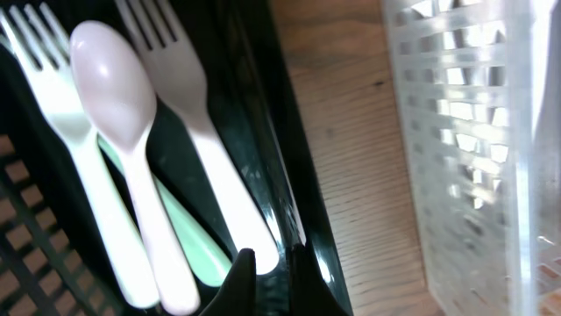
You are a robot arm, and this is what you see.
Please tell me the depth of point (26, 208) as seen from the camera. Looks like 0.14 metres.
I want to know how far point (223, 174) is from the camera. It's roughly 0.16 metres from the lens.
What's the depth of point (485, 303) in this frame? The depth is 0.14 metres.
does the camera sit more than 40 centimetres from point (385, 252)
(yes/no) No.
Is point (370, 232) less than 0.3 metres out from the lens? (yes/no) Yes.
